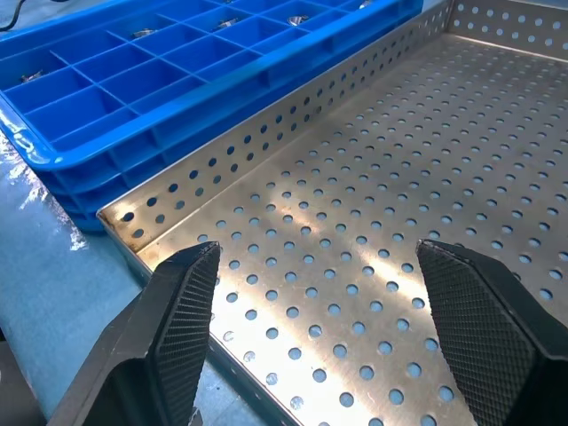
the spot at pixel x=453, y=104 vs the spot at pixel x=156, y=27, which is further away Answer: the spot at pixel x=156, y=27
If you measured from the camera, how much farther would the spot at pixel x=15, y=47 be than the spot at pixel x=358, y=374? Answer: approx. 153mm
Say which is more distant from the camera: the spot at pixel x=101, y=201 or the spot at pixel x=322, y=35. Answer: the spot at pixel x=322, y=35
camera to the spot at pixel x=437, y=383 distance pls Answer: approx. 161mm
